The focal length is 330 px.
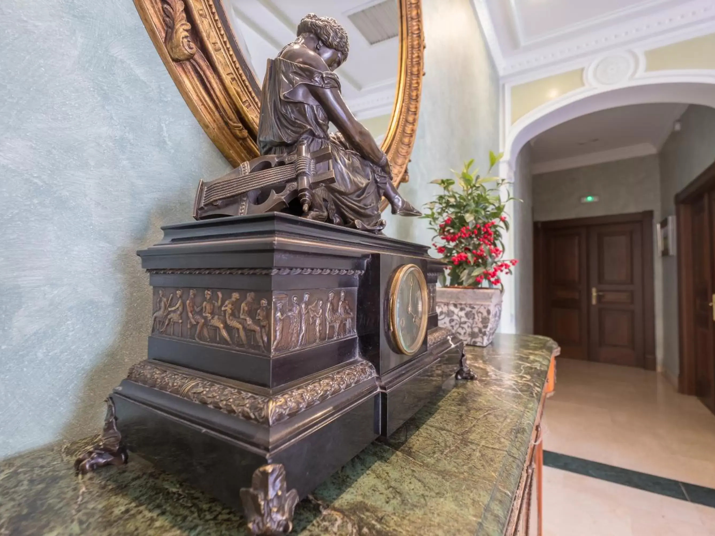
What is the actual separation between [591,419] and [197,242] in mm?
3485

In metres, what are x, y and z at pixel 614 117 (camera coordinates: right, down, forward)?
(2.94, -1.72, 3.84)

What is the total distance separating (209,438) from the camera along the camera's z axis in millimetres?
333

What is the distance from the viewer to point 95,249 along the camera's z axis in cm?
48

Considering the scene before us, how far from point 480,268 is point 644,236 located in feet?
15.9

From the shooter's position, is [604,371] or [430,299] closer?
[430,299]

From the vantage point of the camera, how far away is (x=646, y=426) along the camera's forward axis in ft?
8.86

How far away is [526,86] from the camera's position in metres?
2.90

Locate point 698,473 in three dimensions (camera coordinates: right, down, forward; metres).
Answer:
(2.09, 1.27, 2.07)

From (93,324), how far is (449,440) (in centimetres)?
56

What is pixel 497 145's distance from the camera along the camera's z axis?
289cm

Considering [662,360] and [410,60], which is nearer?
[410,60]

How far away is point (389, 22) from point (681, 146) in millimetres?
4244

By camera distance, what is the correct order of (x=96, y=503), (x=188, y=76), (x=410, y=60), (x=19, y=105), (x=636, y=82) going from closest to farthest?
(x=96, y=503)
(x=19, y=105)
(x=188, y=76)
(x=410, y=60)
(x=636, y=82)

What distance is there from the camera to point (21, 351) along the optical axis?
415 mm

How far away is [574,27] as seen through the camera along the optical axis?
258 cm

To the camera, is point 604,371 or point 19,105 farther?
point 604,371

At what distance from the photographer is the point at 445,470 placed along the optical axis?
16.6 inches

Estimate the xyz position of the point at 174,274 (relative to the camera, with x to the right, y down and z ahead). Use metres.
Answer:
(-0.25, 0.01, 0.45)

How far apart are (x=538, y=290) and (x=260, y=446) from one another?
5.78 meters

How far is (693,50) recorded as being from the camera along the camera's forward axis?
2318mm

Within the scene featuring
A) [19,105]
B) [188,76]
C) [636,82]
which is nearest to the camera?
[19,105]

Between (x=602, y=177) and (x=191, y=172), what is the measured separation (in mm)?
5909
